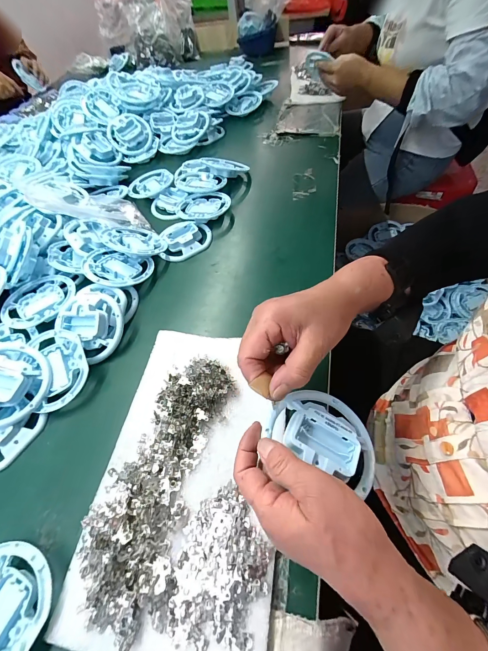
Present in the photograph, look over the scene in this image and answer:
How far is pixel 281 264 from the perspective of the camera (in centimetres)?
46.6

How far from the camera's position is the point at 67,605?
0.252 m

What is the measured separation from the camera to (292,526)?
7.53 inches

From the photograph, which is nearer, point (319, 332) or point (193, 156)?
point (319, 332)

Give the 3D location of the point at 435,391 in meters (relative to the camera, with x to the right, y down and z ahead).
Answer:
(0.224, 0.076, 0.318)

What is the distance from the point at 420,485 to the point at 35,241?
695mm

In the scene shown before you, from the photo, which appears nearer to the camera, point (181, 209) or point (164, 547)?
point (164, 547)

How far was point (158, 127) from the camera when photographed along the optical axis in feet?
2.448

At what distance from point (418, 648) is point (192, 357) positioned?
0.307 m

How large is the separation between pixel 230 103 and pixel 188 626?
3.386ft

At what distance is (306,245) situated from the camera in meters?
0.490

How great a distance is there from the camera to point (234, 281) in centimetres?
45.3

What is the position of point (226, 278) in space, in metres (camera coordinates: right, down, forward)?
(-0.028, -0.077, 0.460)

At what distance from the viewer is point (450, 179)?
829 mm

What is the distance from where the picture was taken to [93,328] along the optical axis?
395mm

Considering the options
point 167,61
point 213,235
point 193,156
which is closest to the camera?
point 213,235

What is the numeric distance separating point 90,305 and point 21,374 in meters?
0.115

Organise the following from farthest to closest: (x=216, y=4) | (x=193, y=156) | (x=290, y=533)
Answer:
(x=216, y=4) > (x=193, y=156) > (x=290, y=533)

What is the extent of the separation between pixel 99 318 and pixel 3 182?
559mm

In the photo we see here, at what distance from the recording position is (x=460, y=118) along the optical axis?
1.834 ft

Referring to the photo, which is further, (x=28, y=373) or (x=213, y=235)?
(x=213, y=235)

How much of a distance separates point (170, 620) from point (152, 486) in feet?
0.328

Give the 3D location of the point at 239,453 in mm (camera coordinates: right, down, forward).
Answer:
(-3, 111, 245)
